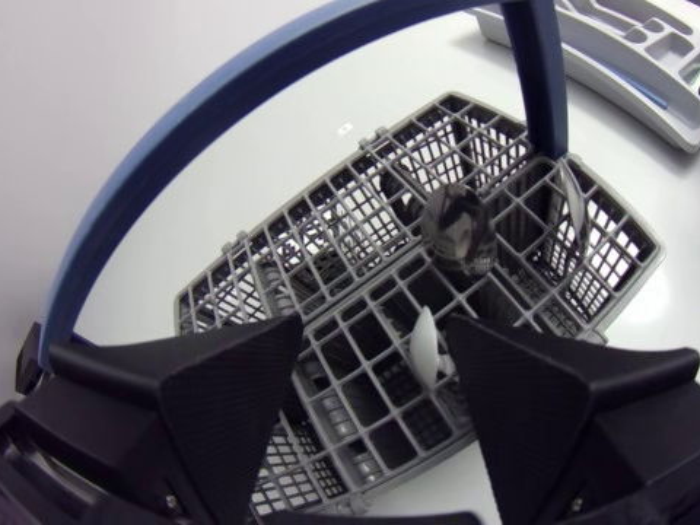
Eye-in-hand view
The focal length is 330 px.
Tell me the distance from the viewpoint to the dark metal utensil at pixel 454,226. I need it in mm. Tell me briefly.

That's 107 mm.

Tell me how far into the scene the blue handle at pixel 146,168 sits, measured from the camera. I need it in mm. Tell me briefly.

Roughly 58 mm from the viewpoint.

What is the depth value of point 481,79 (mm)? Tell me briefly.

The depth is 333 mm.

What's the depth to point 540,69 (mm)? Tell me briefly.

Approximately 82 mm.

